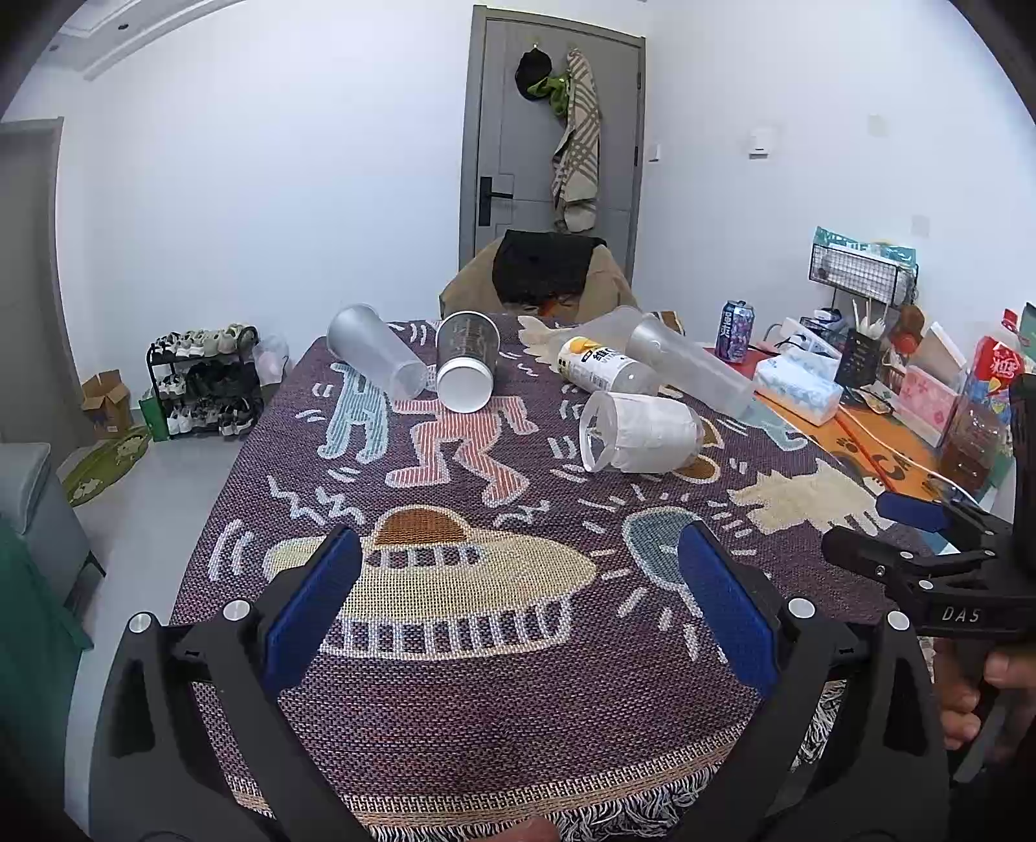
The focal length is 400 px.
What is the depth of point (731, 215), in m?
1.177
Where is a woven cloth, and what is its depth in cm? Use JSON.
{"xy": [519, 653], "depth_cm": 20.2}
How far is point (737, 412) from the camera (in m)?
0.469
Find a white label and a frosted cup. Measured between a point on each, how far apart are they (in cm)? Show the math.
White label: pixel (588, 363), depth: about 47.8 cm
Frosted cup: pixel (361, 340), depth: about 47.5 cm
Difference across the image: about 28.6 cm
Depth difference = 47.8 - 47.5 = 0.3 cm
Total distance = sqrt(difference across the image^2 + depth difference^2) = sqrt(28.6^2 + 0.3^2) = 28.6 cm
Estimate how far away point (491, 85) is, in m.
1.347
